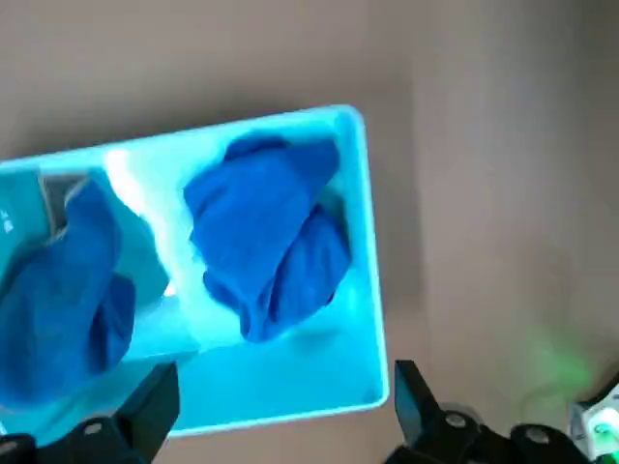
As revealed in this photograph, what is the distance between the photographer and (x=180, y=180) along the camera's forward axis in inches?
13.38

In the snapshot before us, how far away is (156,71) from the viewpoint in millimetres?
310

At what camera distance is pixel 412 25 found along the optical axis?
0.305 metres

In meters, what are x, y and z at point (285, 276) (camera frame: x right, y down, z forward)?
(-0.021, 0.037, 0.318)

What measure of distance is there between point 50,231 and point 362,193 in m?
0.291

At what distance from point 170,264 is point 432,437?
32.7cm

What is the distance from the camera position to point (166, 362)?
15.64 inches

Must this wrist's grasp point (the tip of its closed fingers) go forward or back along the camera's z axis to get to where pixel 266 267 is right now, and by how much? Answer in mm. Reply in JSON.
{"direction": "forward", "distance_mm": 148}

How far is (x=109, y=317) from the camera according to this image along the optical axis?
0.323m

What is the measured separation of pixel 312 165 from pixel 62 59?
0.731 ft

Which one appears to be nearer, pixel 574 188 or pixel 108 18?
pixel 108 18

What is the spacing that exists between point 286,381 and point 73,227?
23.0cm

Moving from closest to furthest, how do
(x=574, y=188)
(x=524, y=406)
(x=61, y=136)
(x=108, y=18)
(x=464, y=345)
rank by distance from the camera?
1. (x=108, y=18)
2. (x=61, y=136)
3. (x=574, y=188)
4. (x=464, y=345)
5. (x=524, y=406)

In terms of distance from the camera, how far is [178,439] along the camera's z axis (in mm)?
449

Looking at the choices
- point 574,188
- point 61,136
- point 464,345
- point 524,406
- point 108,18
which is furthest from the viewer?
point 524,406

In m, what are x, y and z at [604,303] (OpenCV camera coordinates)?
(0.320, 0.076, 0.405)

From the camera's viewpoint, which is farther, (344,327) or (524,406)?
(524,406)

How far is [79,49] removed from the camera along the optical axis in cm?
30.2

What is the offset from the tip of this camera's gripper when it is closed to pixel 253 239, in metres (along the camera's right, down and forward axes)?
(-0.037, -0.050, 0.146)

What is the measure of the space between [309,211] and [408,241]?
118mm

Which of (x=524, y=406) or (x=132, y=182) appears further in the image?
(x=524, y=406)

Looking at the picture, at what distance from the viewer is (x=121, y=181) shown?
13.30 inches

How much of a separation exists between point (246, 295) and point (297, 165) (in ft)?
0.371

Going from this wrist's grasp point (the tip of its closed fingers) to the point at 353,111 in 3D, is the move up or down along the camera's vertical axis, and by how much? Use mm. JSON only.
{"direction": "up", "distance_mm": 128}

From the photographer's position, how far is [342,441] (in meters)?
0.460

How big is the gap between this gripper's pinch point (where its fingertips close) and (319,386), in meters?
0.197

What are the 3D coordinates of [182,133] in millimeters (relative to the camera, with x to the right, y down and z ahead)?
(-78, -61, 228)
